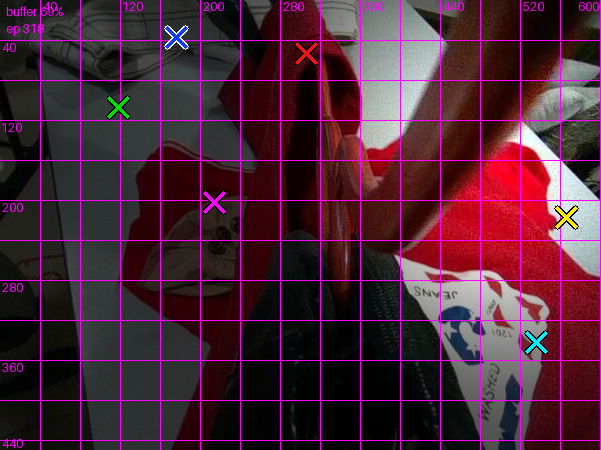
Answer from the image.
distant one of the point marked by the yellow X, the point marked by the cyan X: The point marked by the yellow X
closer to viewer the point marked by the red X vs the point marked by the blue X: The point marked by the red X
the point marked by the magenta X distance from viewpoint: 269 mm
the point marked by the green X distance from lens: 340 mm
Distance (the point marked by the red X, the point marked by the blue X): 348 mm
